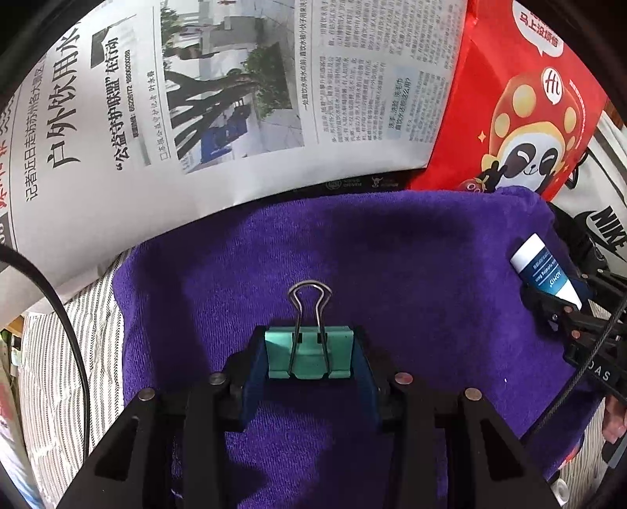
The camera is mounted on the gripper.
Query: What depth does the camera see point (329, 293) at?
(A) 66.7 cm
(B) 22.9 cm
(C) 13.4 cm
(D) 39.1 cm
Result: C
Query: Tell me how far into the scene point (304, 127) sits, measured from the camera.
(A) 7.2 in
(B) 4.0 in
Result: B
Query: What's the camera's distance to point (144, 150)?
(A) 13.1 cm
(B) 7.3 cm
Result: B
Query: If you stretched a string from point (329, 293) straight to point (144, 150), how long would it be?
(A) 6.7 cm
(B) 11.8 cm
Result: B
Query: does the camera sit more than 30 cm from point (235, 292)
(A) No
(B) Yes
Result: A
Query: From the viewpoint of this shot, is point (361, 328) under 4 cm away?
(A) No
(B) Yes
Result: A
